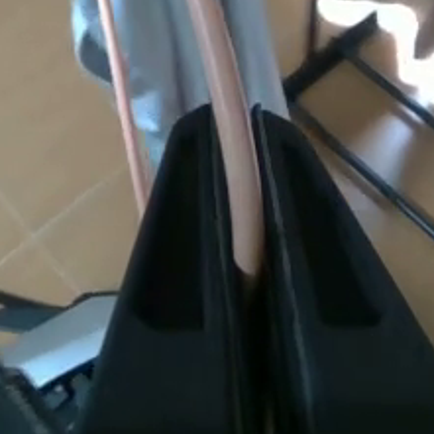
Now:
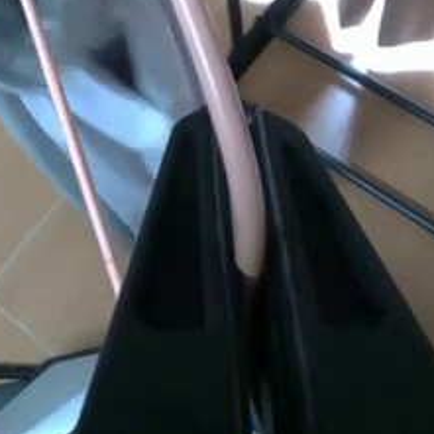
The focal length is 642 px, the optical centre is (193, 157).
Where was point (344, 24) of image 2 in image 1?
[417, 56]
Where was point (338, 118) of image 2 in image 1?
[392, 146]
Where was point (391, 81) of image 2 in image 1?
out of view
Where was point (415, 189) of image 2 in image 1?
out of view
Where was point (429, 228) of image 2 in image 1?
out of view
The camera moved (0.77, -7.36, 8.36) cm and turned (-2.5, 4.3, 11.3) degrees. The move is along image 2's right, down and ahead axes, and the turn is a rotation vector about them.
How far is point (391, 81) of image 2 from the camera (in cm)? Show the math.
In image 1: out of view, so can't triangulate
Depth ≈ 112.9 cm
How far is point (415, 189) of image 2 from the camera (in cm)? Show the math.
In image 1: out of view, so can't triangulate
Depth ≈ 105.9 cm
